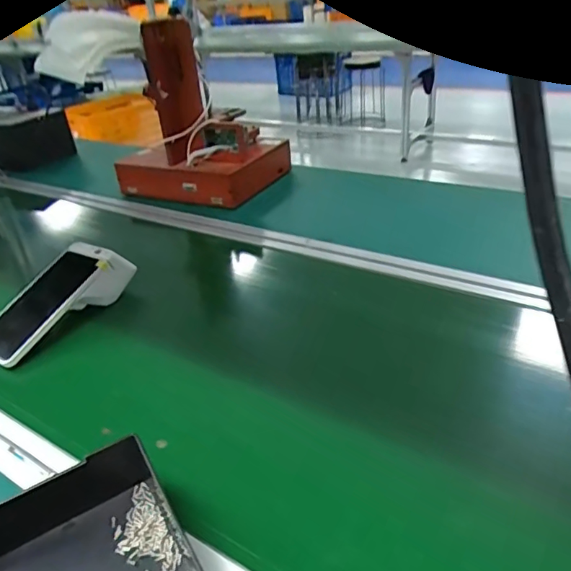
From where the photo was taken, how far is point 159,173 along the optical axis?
2.963ft

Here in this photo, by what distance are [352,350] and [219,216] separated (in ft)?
1.396

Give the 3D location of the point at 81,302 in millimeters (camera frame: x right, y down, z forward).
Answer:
(-255, 21, 634)

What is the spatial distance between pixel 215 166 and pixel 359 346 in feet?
1.613

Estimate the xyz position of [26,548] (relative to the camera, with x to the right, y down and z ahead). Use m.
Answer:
(-0.189, 0.192, 0.370)

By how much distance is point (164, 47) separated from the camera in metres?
0.840

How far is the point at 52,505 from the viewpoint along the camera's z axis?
0.373 meters

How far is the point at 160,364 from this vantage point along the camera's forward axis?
557 millimetres

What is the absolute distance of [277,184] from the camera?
0.985 meters

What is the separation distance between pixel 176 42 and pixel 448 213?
0.606m

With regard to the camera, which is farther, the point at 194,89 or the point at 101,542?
the point at 194,89

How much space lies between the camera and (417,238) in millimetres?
1047

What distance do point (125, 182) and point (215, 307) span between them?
1.003ft

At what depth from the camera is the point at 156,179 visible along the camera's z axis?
919mm

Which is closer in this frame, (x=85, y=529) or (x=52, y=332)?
(x=85, y=529)

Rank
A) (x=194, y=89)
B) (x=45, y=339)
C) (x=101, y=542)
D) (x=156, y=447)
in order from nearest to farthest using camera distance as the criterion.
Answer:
(x=101, y=542), (x=156, y=447), (x=45, y=339), (x=194, y=89)

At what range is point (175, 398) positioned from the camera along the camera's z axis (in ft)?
1.715

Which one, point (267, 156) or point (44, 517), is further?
point (267, 156)

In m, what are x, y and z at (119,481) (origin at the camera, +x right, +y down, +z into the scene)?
(-0.131, 0.154, 0.398)

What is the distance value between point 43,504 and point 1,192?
3.755 feet

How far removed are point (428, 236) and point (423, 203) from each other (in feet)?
0.221

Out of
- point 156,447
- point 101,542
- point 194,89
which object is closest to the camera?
point 101,542

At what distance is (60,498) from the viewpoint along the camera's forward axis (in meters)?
0.375
